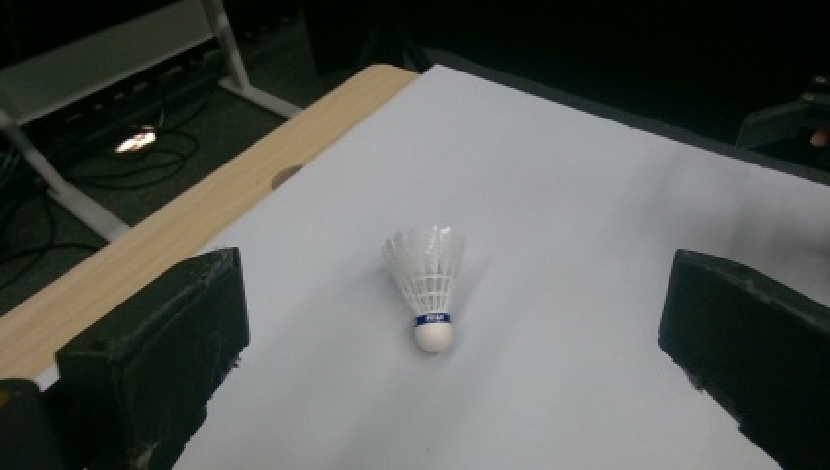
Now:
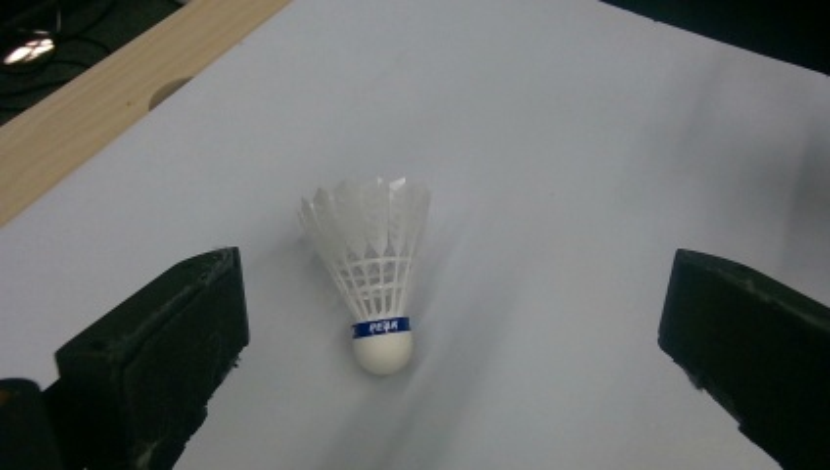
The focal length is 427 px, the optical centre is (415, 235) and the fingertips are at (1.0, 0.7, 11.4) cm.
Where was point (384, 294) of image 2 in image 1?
[435, 298]
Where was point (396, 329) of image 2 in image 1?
[443, 320]
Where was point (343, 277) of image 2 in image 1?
[409, 287]
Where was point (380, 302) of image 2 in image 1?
[432, 303]
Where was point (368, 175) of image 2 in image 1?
[428, 225]
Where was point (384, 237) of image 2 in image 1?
[436, 262]
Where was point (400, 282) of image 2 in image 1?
[445, 292]
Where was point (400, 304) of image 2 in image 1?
[445, 305]
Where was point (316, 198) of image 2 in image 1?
[395, 238]
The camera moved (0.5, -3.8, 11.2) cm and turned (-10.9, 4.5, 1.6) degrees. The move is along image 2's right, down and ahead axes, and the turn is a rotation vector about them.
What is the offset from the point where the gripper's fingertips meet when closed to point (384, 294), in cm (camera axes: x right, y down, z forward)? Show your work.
In image 1: (435, 298)
Lens distortion: small
Corrected for the turn = (435, 298) rotated by (10.9, -4.5, -1.6) degrees = (402, 216)
Shift in y = 216 − 294 = -78 px
Pixels from centre = 216 − 235 = -19 px
Depth = (focal length × move down − pixels from centre × move ahead) ÷ shift = (427 × (-3.8) − (-19) × 11.2) ÷ (-78) = (-1622.6 − (-212.8)) ÷ (-78) = -1409.8 ÷ (-78) = 18.1 cm
Right of the camera = (x − centre x) × depth ÷ focal length = (384 − 415) × 18.1 ÷ 427 = -1.3 cm
Down from the camera = (y − centre y) × depth ÷ focal length = (294 − 235) × 18.1 ÷ 427 = 2.5 cm
Offset = (right, down, depth) − fingertips = (-1.3, 2.5, 18.1) − (1.0, 0.7, 11.4) = (-2.3, 1.8, 6.7) cm
Between the fingers? no
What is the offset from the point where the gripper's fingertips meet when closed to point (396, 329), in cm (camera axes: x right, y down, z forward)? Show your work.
In image 1: (443, 320)
Lens distortion: small
Corrected for the turn = (443, 320) rotated by (10.9, -4.5, -1.6) degrees = (410, 237)
Shift in y = 237 − 329 = -92 px
Pixels from centre = 237 − 235 = 2 px
Depth = (focal length × move down − pixels from centre × move ahead) ÷ shift = (427 × (-3.8) − 2 × 11.2) ÷ (-92) = (-1622.6 − 22.4) ÷ (-92) = -1645 ÷ (-92) = 17.9 cm
Right of the camera = (x − centre x) × depth ÷ focal length = (396 − 415) × 17.9 ÷ 427 = -0.8 cm
Down from the camera = (y − centre y) × depth ÷ focal length = (329 − 235) × 17.9 ÷ 427 = 3.9 cm
Offset = (right, down, depth) − fingertips = (-0.8, 3.9, 17.9) − (1.0, 0.7, 11.4) = (-1.8, 3.2, 6.5) cm
Between the fingers? no
